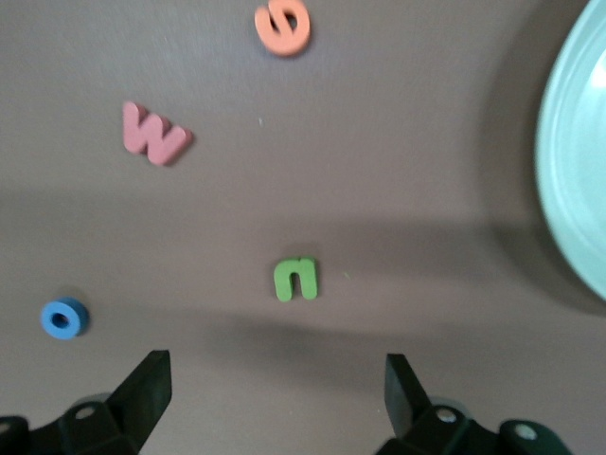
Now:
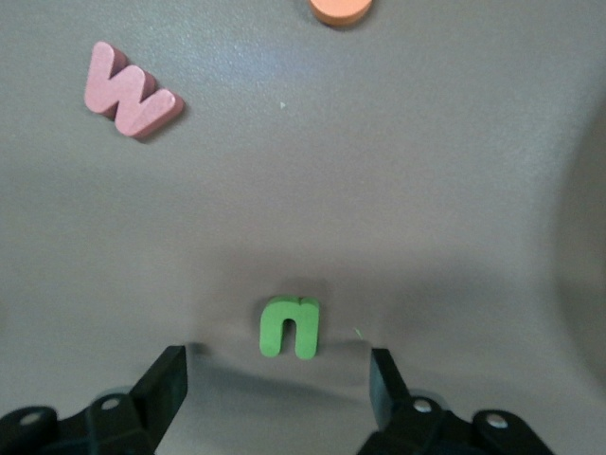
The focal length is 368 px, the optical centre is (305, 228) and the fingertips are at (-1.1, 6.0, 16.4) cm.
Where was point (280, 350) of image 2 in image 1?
[292, 295]
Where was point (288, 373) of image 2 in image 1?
[300, 312]
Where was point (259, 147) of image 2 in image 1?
[250, 154]
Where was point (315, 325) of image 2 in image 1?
[313, 274]
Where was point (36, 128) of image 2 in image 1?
[95, 170]
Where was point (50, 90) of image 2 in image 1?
[100, 142]
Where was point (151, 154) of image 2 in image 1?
[176, 174]
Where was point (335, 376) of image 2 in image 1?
[336, 308]
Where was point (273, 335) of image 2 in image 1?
[284, 286]
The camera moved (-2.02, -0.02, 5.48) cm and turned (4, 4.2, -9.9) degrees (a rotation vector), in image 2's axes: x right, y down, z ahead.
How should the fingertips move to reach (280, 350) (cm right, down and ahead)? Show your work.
In image 1: (292, 295)
Lens distortion: small
Corrected for the turn = (292, 295) rotated by (-4, -4.2, 9.9) degrees = (251, 317)
Shift in y = 317 - 350 = -33 px
Pixels from centre = 317 - 228 = 89 px
Depth = (focal length * move down - pixels from centre * move ahead) / shift = (368 * (-0.02) - 89 * 5.48) / (-33) = (-7.36 - 487.72) / (-33) = -495.08 / (-33) = 15.0 cm
Right of the camera = (x - centre x) * depth / focal length = (280 - 305) * 15.0 / 368 = -1.0 cm
Down from the camera = (y - centre y) * depth / focal length = (350 - 228) * 15.0 / 368 = 5.0 cm
Offset = (right, down, depth) - fingertips = (-1.0, 5.0, 15.0) - (-1.1, 6.0, 16.4) = (0.1, -1.0, -1.4) cm
Between the fingers? maybe
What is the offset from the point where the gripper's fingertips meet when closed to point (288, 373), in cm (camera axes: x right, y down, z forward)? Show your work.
In image 1: (300, 312)
Lens distortion: small
Corrected for the turn = (300, 312) rotated by (-4, -4.2, 9.9) degrees = (256, 335)
Shift in y = 335 - 373 = -38 px
Pixels from centre = 335 - 228 = 107 px
Depth = (focal length * move down - pixels from centre * move ahead) / shift = (368 * (-0.02) - 107 * 5.48) / (-38) = (-7.36 - 586.36) / (-38) = -593.72 / (-38) = 15.6 cm
Right of the camera = (x - centre x) * depth / focal length = (288 - 305) * 15.6 / 368 = -0.7 cm
Down from the camera = (y - centre y) * depth / focal length = (373 - 228) * 15.6 / 368 = 6.1 cm
Offset = (right, down, depth) - fingertips = (-0.7, 6.1, 15.6) - (-1.1, 6.0, 16.4) = (0.4, 0.1, -0.8) cm
Between the fingers? yes
